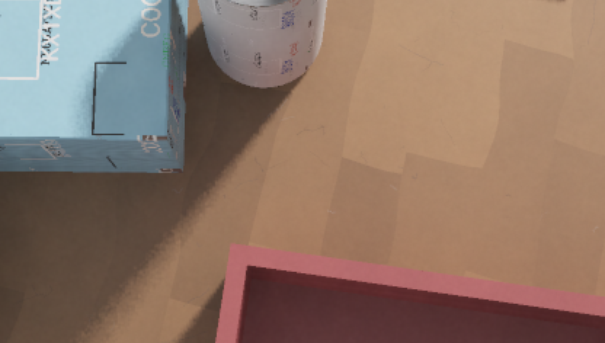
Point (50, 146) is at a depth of 476mm.
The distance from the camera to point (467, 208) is 541mm.
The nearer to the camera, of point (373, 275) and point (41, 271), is point (373, 275).
